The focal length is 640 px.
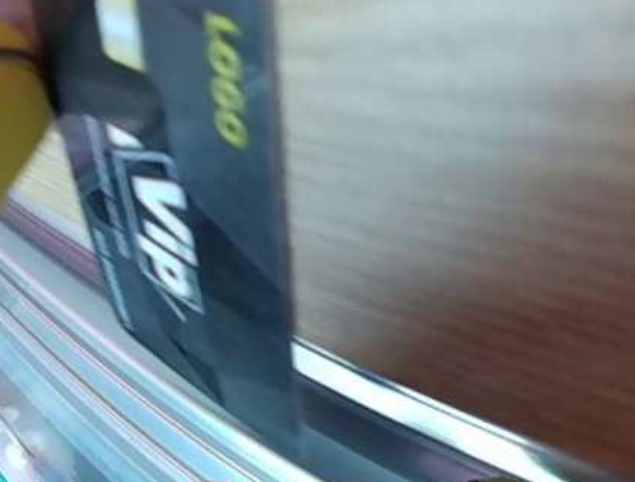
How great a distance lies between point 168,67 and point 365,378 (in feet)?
0.151

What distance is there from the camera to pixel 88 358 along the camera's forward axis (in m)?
0.178

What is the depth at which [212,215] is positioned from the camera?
0.083 m

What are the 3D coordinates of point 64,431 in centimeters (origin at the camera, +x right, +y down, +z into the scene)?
(-12.2, 9.3, 28.1)

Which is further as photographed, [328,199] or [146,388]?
[146,388]

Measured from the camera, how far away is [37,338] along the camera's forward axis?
22.1 cm

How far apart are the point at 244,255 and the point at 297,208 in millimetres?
16

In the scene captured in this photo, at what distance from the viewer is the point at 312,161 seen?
0.214ft

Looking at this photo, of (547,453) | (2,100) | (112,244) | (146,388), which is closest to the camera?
(547,453)

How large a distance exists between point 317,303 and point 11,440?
0.654 meters

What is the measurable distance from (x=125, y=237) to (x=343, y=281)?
5.1cm

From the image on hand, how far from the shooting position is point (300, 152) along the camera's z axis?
6.6 centimetres

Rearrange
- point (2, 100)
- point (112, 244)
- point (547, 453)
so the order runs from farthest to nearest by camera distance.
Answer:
point (112, 244) → point (2, 100) → point (547, 453)

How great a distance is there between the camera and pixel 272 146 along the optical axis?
0.223 ft

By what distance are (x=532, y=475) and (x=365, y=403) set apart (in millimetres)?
25

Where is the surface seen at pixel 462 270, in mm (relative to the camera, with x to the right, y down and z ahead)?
(14, 3, 60)

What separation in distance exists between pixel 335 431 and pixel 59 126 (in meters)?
0.069

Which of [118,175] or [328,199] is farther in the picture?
[118,175]

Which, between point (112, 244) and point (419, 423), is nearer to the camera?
point (419, 423)

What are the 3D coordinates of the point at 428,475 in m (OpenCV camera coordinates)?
(0.015, 0.034, 0.087)

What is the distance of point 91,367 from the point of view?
180 millimetres

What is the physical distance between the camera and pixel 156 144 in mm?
84

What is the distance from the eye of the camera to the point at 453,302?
6.3 cm
